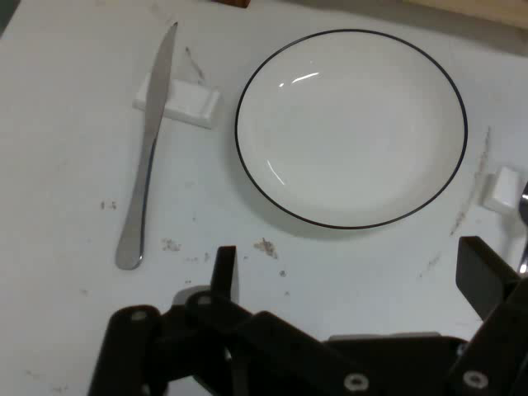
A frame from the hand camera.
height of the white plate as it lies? 3.4 cm.
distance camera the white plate 42.9 cm.
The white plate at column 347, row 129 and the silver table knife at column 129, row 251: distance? 20.8 cm.
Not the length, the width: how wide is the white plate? 18.4 cm.
